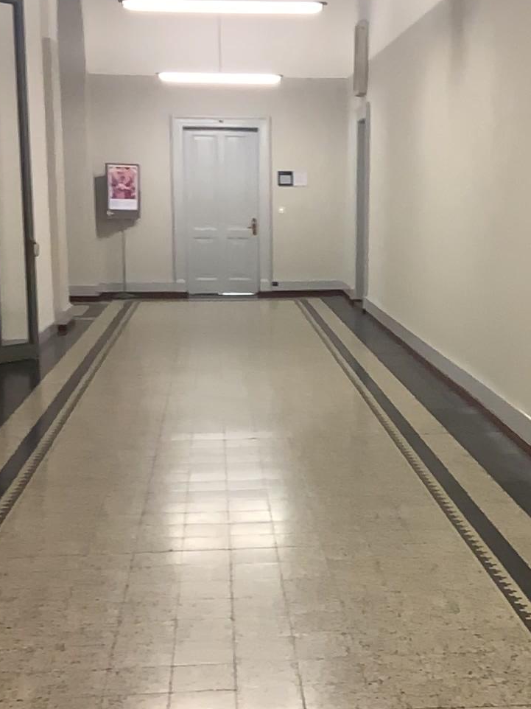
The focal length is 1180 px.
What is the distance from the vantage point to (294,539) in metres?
4.98

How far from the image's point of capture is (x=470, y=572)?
456cm

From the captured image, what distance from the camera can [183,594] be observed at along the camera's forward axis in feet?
14.3

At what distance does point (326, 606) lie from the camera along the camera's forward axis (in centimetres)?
424
